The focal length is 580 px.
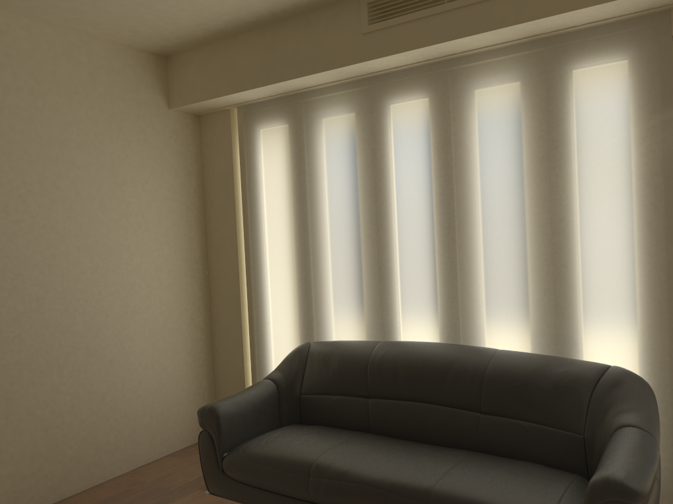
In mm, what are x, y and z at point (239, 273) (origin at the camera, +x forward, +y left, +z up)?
(4540, 755, -166)

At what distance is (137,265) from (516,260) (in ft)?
8.54

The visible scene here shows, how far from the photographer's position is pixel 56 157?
12.1 feet

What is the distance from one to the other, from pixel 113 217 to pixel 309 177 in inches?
54.4

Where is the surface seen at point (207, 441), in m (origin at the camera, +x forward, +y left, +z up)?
(3.31, 0.73, -1.08)

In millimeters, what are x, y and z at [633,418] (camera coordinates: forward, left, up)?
(2608, -1328, -746)

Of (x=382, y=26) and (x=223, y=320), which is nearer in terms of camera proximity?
(x=382, y=26)

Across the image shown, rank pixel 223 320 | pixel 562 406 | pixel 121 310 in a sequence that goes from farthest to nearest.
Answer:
1. pixel 223 320
2. pixel 121 310
3. pixel 562 406

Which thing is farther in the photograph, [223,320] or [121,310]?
[223,320]

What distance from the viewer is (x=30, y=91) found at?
357cm

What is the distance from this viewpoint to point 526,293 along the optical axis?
10.7ft

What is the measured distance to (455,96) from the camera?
136 inches

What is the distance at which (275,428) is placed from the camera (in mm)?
3607

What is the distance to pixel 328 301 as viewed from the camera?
159 inches

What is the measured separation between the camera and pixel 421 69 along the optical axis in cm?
356

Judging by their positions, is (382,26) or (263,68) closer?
(382,26)

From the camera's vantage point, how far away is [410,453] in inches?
115

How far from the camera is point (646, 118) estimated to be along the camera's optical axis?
9.51ft

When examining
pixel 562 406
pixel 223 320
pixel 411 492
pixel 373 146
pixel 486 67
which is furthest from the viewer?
pixel 223 320

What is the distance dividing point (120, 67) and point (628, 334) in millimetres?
3648

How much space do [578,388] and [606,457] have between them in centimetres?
50

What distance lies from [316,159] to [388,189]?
608mm

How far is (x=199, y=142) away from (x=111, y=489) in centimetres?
262
